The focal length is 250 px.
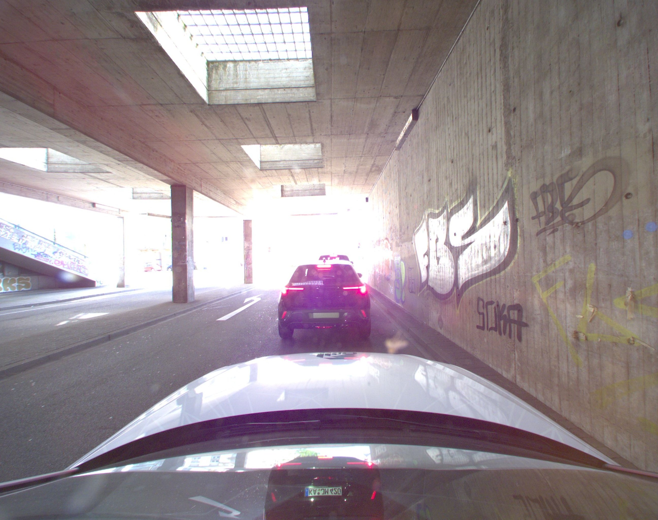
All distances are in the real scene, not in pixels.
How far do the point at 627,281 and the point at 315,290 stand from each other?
3642 mm

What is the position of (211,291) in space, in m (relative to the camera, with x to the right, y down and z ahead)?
(-5.84, 1.54, 11.76)

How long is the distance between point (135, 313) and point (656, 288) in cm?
934

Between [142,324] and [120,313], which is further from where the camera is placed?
[120,313]

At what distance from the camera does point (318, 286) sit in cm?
440

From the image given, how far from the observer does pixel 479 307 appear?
3425mm

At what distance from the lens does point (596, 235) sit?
6.30 feet

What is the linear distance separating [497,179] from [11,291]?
21.5m

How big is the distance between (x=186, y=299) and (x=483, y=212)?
353 inches

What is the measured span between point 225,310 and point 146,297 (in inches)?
249

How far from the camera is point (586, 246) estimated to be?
1.99 meters

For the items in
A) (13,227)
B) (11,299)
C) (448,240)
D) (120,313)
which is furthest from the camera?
(13,227)

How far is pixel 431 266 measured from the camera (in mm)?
5085

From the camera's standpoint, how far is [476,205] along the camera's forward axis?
11.3ft

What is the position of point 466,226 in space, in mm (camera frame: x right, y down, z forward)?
(2016, -485, 3728)

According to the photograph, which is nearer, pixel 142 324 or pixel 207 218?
pixel 142 324

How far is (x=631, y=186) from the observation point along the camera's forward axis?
168 centimetres

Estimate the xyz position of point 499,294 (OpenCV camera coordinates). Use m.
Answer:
(2.05, 0.44, 3.05)

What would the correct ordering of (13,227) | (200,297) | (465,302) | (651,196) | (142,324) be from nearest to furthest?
(651,196), (465,302), (142,324), (200,297), (13,227)

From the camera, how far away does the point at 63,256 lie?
45.0ft

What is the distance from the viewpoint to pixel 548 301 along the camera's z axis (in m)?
2.36

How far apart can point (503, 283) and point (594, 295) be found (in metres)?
1.04

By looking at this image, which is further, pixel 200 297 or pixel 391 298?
pixel 200 297
